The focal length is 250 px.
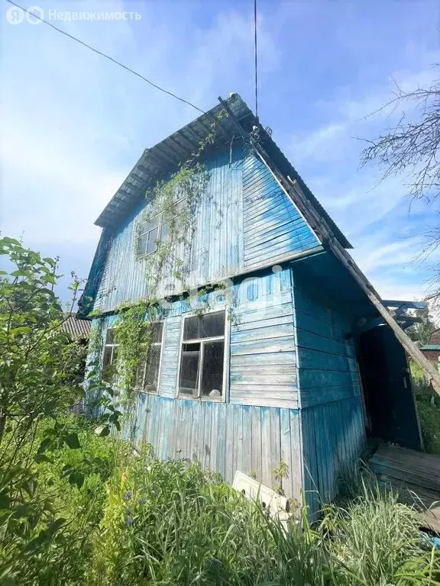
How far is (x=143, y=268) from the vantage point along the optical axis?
772cm

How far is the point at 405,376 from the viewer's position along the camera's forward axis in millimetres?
6793

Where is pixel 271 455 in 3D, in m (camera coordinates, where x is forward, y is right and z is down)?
(3.76, 0.76, 2.41)

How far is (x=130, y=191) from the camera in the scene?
866 cm

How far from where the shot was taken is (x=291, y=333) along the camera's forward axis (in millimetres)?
4008

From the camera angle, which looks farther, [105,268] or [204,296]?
[105,268]

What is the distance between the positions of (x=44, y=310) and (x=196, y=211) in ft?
16.1

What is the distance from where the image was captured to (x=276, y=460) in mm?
3697

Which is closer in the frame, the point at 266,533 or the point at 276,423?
the point at 266,533

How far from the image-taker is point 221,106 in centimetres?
554

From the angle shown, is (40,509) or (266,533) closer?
(40,509)

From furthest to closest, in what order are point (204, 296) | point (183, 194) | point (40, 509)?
point (183, 194) → point (204, 296) → point (40, 509)

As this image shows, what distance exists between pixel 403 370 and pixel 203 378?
5552 millimetres

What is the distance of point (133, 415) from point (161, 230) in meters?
5.05

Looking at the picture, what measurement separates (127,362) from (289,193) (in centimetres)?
567

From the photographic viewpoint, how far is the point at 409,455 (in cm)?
590

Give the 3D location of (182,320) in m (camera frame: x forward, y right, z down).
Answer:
(5.85, -0.85, 0.62)

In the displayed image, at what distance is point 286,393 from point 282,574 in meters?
1.94

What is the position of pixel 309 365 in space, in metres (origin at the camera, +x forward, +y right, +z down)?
(4.16, 1.47, 1.19)

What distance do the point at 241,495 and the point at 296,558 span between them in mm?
1316

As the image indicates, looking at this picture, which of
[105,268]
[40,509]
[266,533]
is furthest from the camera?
[105,268]

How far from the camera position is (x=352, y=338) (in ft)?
22.7

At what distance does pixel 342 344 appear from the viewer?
6.05 meters
